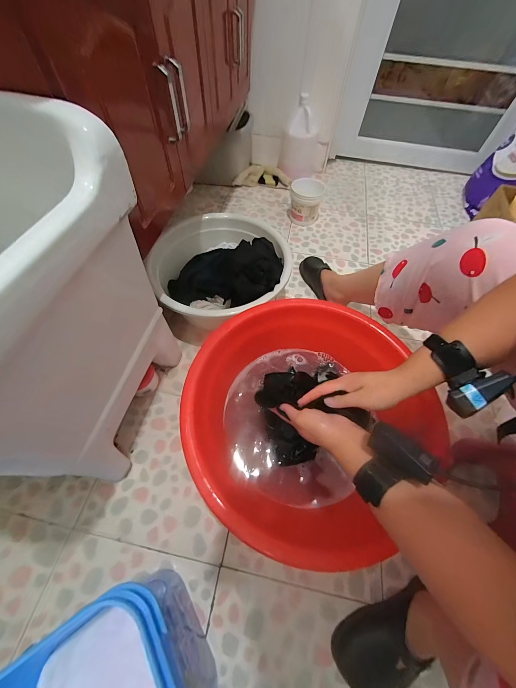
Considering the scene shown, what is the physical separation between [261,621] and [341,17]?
1737 mm

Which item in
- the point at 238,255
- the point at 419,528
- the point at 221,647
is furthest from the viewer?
the point at 238,255

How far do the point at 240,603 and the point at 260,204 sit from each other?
1.230 m

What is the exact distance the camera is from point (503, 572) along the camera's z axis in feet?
0.708

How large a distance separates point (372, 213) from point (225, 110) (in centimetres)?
66.8

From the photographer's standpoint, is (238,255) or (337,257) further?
(337,257)

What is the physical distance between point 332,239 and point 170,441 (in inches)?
35.10

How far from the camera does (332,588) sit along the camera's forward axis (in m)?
0.477

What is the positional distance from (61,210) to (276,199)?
39.82 inches

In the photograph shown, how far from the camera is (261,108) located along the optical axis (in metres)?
1.382

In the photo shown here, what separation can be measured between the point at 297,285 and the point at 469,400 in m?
0.615

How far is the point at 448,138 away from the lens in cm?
110.5

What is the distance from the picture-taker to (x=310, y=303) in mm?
595

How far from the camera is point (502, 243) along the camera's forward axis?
0.372 metres

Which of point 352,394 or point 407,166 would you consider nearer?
point 352,394

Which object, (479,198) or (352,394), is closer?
(352,394)

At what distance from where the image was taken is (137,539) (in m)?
0.504

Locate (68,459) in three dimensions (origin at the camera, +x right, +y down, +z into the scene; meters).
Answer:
(-0.292, 0.178, 0.388)

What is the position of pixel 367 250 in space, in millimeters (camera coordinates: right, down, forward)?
(415, -351, 950)

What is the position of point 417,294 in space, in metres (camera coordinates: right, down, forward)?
(0.324, -0.100, 0.510)

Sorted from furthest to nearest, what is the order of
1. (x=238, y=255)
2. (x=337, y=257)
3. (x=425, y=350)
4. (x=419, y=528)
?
1. (x=337, y=257)
2. (x=238, y=255)
3. (x=425, y=350)
4. (x=419, y=528)

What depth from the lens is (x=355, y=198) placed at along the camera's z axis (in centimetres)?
110.2

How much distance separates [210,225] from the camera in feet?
2.593
